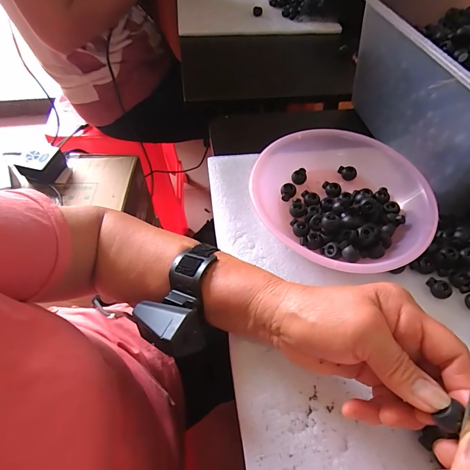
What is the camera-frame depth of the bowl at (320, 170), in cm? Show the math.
Edges: (251, 200), (436, 200)
True size across the view: about 20.5 cm
Apparent size = 436 - 251 = 185 px
Focal length: about 320 px
Depth = focal length * true size / apparent size = 320 * 20.5 / 185 = 35.5 cm
